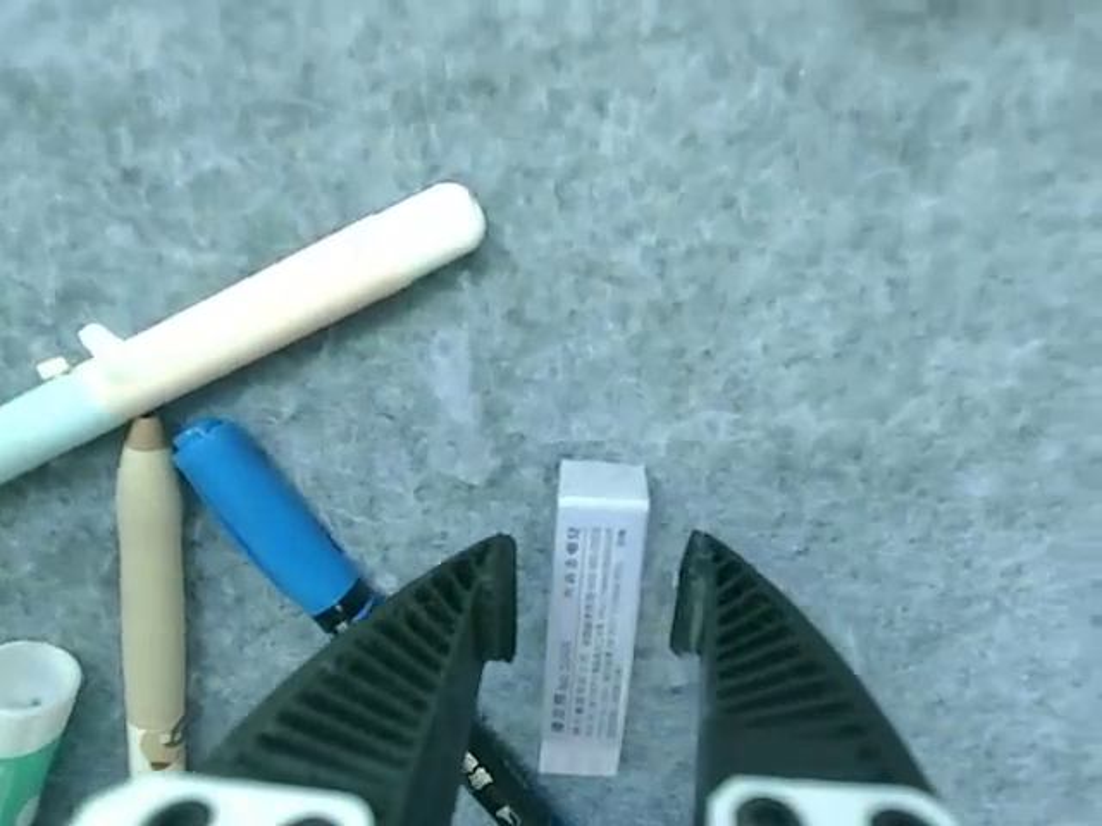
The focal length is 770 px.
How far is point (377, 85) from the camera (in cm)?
12.1
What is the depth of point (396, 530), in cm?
14.8
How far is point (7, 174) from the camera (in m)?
0.128
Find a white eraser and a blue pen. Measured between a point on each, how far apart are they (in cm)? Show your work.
White eraser: at (594, 618), depth ≈ 13.5 cm
Blue pen: at (269, 517), depth ≈ 14.0 cm
Gap in the image plane ≈ 6.1 cm
Depth gap = 14.0 - 13.5 = 0.5 cm
Total distance = √(gap in the image plane² + depth gap²) = √(6.1² + 0.5²) = 6.1 cm
